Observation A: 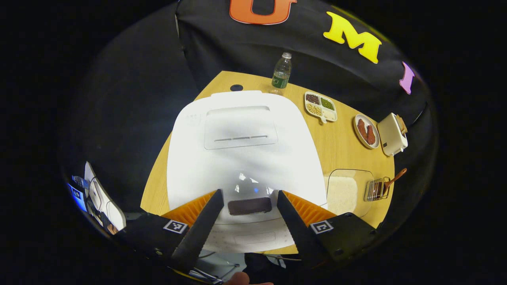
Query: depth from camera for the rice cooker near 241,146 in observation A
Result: 17.2 cm
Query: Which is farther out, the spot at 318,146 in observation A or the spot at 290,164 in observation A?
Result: The spot at 318,146 in observation A
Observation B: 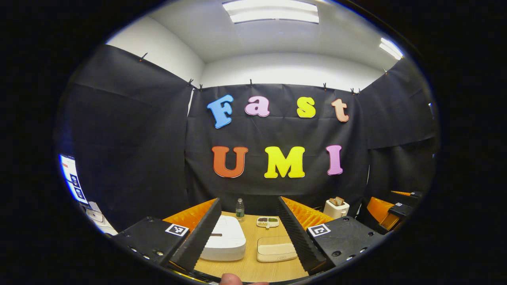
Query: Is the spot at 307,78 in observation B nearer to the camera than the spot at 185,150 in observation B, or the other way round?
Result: The spot at 185,150 in observation B
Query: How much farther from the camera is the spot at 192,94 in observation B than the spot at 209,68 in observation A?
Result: 55.0 cm
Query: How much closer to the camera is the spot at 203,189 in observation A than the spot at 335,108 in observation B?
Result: 83.2 cm
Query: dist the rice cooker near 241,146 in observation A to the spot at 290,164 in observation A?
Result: 7.2 cm
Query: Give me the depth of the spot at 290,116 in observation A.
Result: 20.2 cm
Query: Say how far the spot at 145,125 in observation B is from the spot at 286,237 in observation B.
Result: 121.3 cm
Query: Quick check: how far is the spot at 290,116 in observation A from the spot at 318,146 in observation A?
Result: 22.6 cm
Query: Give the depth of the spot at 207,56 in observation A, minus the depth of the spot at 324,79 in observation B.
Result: -86.0 cm
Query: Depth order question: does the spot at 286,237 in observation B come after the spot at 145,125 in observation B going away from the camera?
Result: No
